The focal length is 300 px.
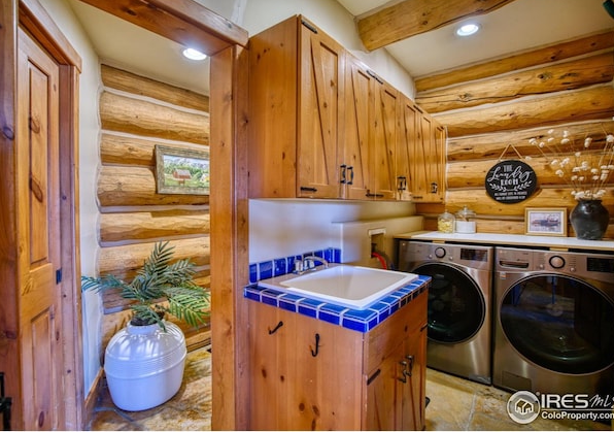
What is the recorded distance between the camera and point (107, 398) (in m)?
1.99

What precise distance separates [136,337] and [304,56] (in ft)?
6.36

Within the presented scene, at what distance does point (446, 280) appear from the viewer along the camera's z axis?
7.57ft

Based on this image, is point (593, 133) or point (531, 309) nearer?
point (531, 309)

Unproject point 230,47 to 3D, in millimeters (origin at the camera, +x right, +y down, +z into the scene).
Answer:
(-360, -787, 1400)

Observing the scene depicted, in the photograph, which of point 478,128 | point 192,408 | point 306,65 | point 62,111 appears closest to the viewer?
point 306,65

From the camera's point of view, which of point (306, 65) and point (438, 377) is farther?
point (438, 377)

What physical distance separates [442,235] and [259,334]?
1.88 metres

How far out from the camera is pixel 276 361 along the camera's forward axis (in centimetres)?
132

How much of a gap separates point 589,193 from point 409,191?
1439 millimetres

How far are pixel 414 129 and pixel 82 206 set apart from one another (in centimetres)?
236

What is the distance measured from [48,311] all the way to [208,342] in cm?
154

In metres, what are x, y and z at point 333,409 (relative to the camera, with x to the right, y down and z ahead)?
(0.10, 0.76, 1.13)

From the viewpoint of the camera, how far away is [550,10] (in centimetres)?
214

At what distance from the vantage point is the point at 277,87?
1.32m

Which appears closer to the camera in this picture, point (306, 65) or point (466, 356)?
point (306, 65)

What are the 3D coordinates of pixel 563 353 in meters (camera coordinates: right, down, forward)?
(1.68, 0.90, 1.93)

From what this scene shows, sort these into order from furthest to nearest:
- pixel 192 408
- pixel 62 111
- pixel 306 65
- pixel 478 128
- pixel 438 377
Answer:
pixel 478 128
pixel 438 377
pixel 192 408
pixel 62 111
pixel 306 65

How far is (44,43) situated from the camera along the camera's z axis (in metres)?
1.42

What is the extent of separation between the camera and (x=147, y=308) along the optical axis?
1914 millimetres

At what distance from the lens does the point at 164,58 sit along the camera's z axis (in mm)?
2215

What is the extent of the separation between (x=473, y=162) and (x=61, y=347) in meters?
3.48

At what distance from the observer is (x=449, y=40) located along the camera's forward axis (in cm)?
251
